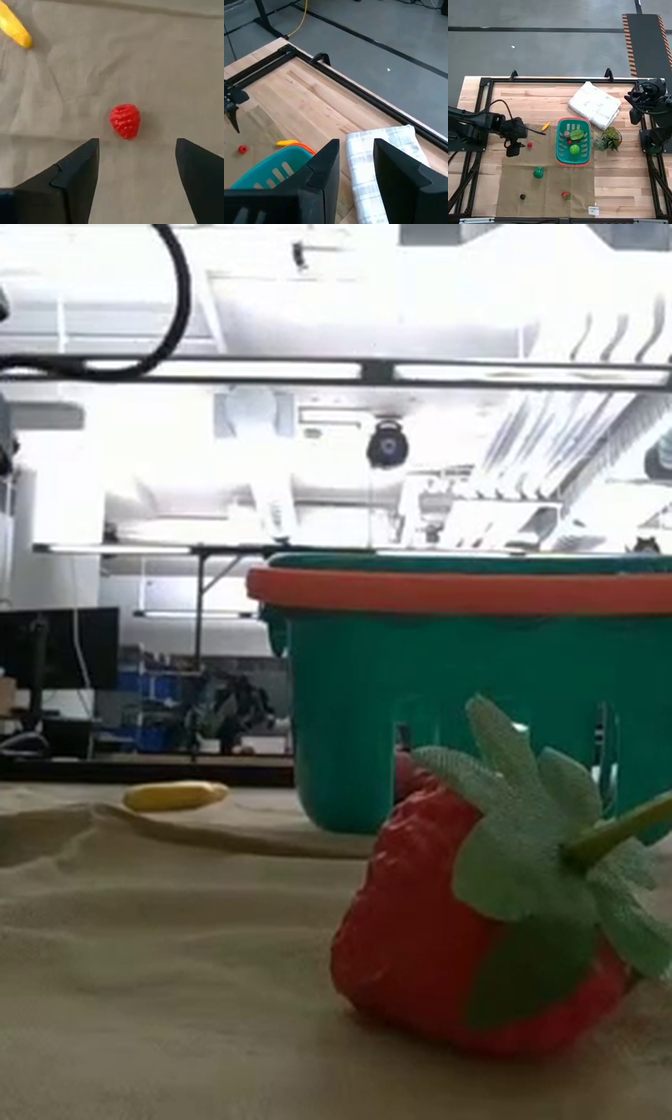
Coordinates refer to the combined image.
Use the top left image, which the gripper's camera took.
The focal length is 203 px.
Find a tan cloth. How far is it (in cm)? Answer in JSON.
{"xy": [184, 74], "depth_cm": 17.3}
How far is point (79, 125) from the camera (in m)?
0.16
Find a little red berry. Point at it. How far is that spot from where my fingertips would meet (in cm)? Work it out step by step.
Where the fingertips would meet: pixel (141, 149), depth ≈ 11.0 cm
Little red berry: pixel (126, 121), depth ≈ 14.8 cm
Forward = object depth − fingertip depth = 14.8 − 11.0 = 3.8 cm
Right of the fingertips ≈ -0.8 cm
Down from the fingertips ≈ -1.3 cm
Straight-line distance = √(forward² + right² + down²) = √(3.8² + (-0.8)² + (-1.3)²) = 4.1 cm
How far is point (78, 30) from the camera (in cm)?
16.9
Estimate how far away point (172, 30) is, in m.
0.18
